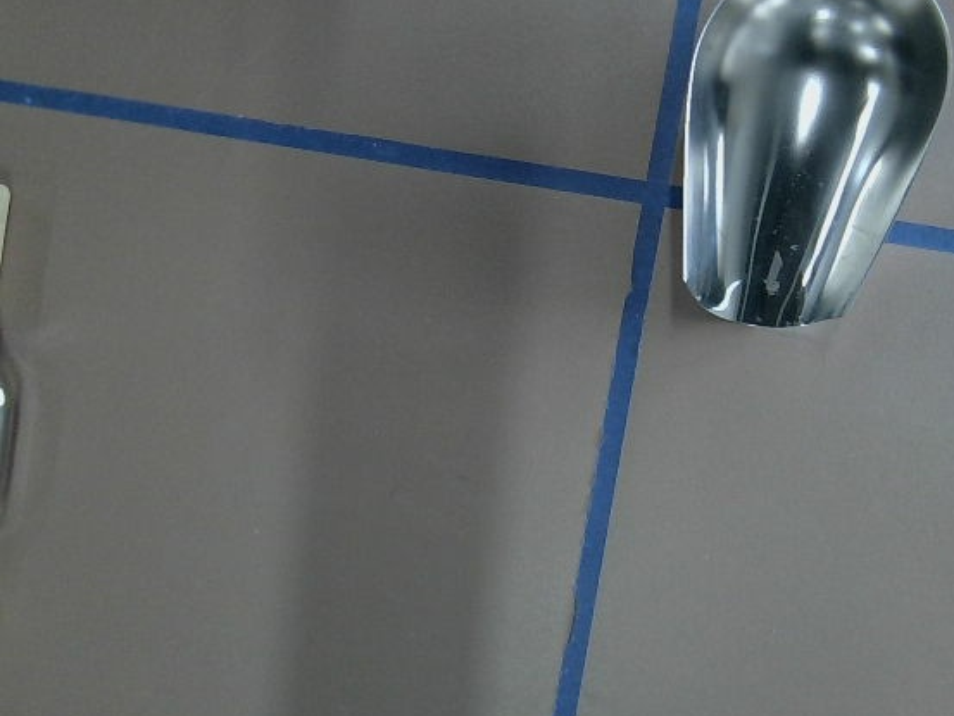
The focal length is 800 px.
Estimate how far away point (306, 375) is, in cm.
35.9
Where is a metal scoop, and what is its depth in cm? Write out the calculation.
Position in the image: (813, 138)
Edge pixels: (691, 76), (920, 164)
Size in pixels = √((920 − 691)² + (164 − 76)²) = 245 px
Actual size ≈ 9.4 cm
Depth = focal length × actual size ÷ size in pixels = 800 × 9.4 ÷ 245 = 30.7 cm
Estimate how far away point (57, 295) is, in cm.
36.4
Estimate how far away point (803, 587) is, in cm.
35.0
